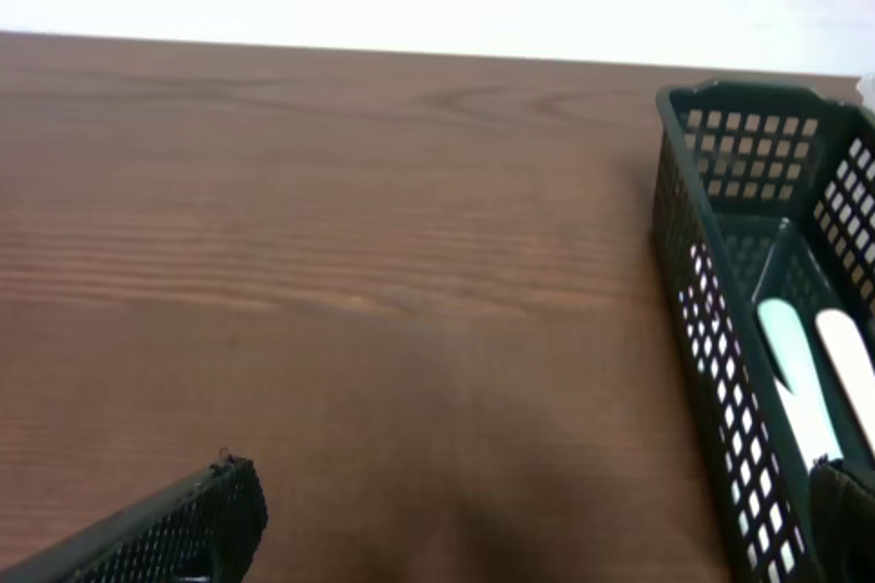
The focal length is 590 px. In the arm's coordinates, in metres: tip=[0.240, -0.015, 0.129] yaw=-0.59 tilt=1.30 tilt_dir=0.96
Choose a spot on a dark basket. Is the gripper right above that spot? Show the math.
Dark basket: at (805, 218)
Where the gripper would land: below the image
Error right in the image ≈ 0.188 m
Error up in the image ≈ 0.263 m
Image right, in the arm's axes = (cos(yaw), sin(yaw)) = (cos(-0.59), sin(-0.59)) = (0.831, -0.556)
Image up, in the arm's axes = (-sin(yaw), cos(yaw)) = (0.556, 0.831)
Move = error right × image right + error up × image up = 0.188 × (0.831, -0.556) + 0.263 × (0.556, 0.831) = (0.302, 0.114) m
New position = tip + move = (0.240, -0.015) + (0.302, 0.114) = (0.542, 0.099) m
Distance to move = √(0.302² + 0.114²) = 0.323 m
Lined up (within 0.02 m)? 0.323 ≥ 0.02, so no
